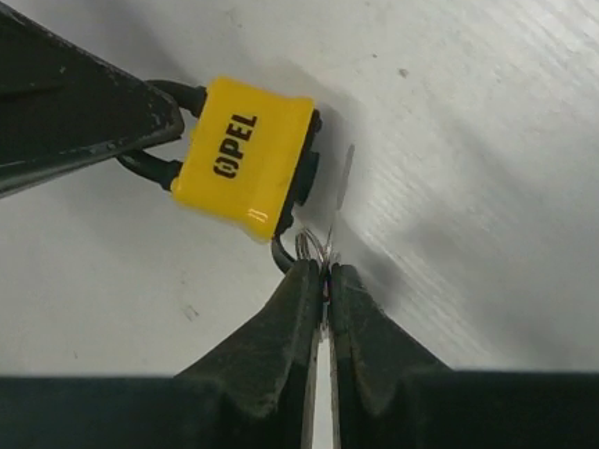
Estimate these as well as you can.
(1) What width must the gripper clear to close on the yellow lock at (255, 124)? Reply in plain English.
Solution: A grasp on the yellow lock at (255, 124) requires a jaw opening of about 0.036 meters.
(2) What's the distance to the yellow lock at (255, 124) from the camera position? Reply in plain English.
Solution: The distance between the lens and the yellow lock at (255, 124) is 0.191 meters.
